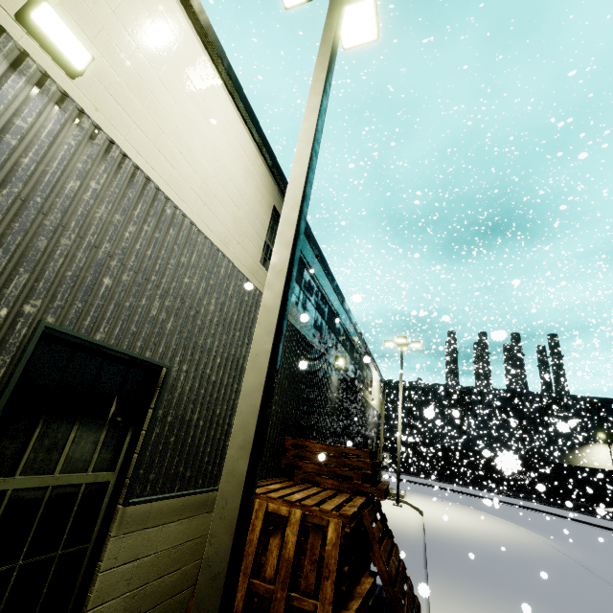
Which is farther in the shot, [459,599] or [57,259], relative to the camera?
[459,599]

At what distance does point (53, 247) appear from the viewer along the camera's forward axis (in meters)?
2.69

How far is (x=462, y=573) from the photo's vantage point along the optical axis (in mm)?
7906

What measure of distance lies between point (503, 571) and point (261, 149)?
1259 cm

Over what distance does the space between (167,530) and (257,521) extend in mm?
1274

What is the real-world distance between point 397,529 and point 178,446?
12.3 metres

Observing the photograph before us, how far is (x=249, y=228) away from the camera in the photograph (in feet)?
18.9

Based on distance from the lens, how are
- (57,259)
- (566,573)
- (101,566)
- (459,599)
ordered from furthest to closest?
(566,573) → (459,599) → (101,566) → (57,259)

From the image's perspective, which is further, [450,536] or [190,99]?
[450,536]

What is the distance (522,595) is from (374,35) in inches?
489

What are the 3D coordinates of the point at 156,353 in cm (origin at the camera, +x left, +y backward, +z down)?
(183, -374, 58)

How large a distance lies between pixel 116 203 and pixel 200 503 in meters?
4.19

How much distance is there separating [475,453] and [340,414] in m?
53.1

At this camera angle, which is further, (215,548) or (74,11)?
(74,11)

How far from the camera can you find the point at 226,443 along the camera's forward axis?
5.09 meters

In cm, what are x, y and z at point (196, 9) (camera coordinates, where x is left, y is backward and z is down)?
(150, -420, -407)

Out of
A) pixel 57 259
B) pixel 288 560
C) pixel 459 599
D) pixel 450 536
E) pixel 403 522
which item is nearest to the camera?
pixel 57 259

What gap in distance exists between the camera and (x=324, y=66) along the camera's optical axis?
356cm

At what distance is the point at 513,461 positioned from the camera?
2.00 metres

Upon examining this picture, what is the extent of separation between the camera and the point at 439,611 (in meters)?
5.73

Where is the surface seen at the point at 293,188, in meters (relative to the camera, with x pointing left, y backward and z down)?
(0.12, -2.87, -1.11)

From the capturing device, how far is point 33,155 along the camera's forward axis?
2.55m

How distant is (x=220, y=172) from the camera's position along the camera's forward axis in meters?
4.92
